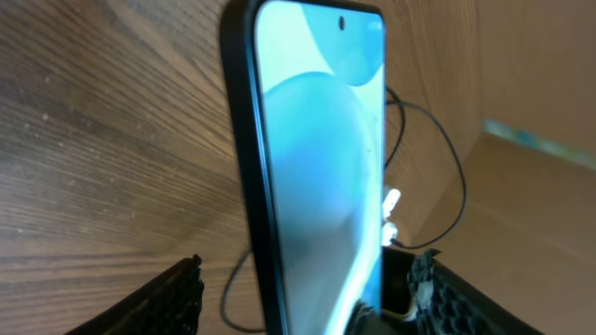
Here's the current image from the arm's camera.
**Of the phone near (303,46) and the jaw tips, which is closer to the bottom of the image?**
the jaw tips

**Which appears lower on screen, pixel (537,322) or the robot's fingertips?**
pixel (537,322)

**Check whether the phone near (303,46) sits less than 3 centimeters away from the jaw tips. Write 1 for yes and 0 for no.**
0

